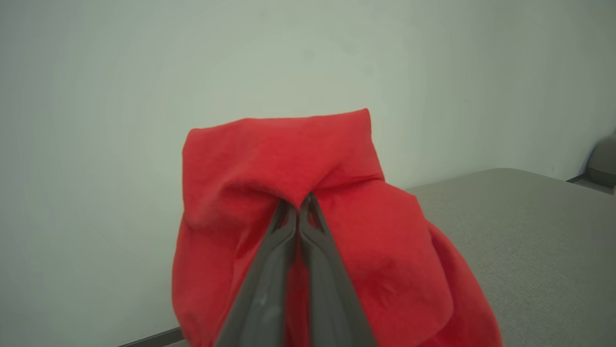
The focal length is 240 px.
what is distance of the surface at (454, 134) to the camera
The surface at (454, 134) sits 0.694 metres from the camera.
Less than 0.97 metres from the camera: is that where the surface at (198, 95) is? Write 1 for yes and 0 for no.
1
